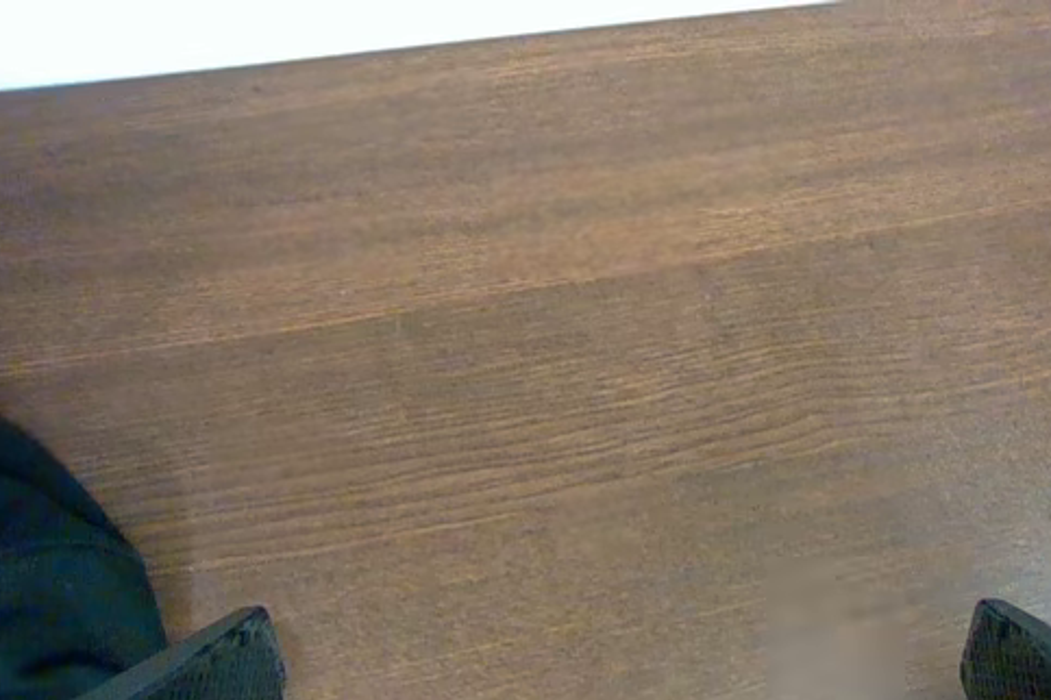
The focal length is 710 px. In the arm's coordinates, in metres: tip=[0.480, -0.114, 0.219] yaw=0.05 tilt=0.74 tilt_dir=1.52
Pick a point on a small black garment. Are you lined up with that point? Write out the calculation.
Small black garment: pixel (44, 616)
Going straight down, the gripper lands at: (578, 610)
Offset right in the image ~ -0.201 m
Offset up in the image ~ -0.004 m
Image right, in the arm's axes = (cos(yaw), sin(yaw)) = (cos(0.05), sin(0.05)) = (0.999, 0.050)
Image up, in the arm's axes = (-sin(yaw), cos(yaw)) = (-0.050, 0.999)
Move = offset right * image right + offset up * image up = -0.201 * (0.999, 0.050) + (-0.004) * (-0.050, 0.999) = (-0.201, -0.014) m
New position = tip + move = (0.480, -0.114) + (-0.201, -0.014) = (0.279, -0.128) m
Length of the move = sqrt((-0.201)**2 + (-0.014)**2) = 0.201 m
Lined up (within 0.02 m)? 0.201 >= 0.02, so no
